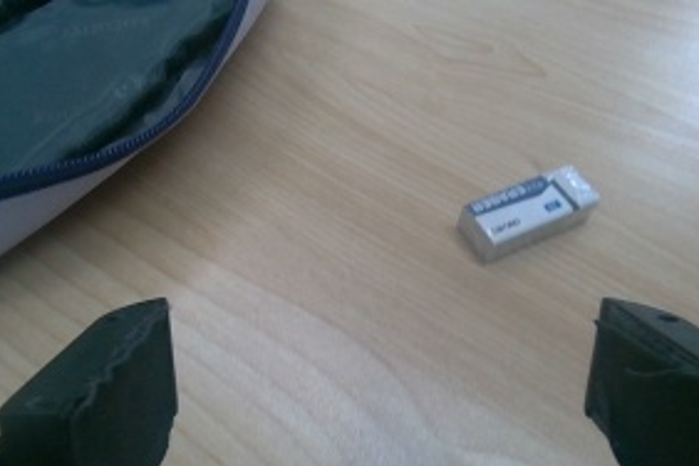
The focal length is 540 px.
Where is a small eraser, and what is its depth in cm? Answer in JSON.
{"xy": [534, 209], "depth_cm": 17.1}
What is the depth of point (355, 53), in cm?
22.9
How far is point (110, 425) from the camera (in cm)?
7.2
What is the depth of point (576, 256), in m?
0.175
